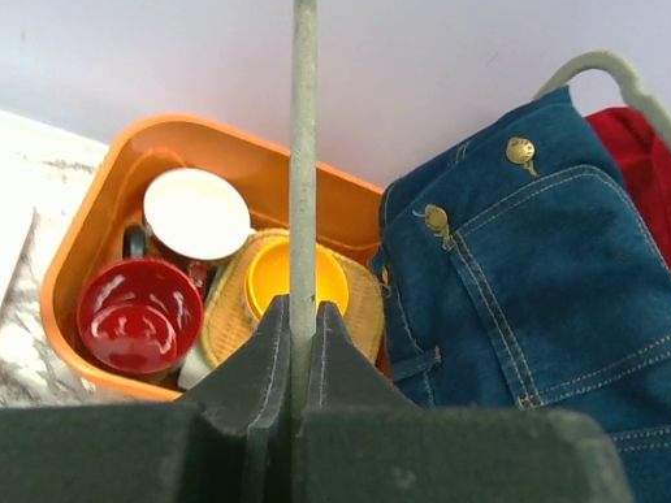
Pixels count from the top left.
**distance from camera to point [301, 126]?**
The depth is 0.119 metres.

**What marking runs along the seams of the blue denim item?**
Lines of pale stitching run along its seams.

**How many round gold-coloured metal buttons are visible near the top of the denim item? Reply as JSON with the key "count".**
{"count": 2}

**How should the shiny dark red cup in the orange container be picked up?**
Grip it gently and lift it straight up, so it doesn't knock against the things beside it.

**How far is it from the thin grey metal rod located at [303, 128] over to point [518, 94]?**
They're about 0.476 metres apart.

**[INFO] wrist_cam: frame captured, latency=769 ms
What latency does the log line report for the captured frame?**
The log line reports a latency of 769 ms.

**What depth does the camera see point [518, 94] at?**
Depth: 0.530 metres.

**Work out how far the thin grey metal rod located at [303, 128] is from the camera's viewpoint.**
Maybe 0.119 metres.

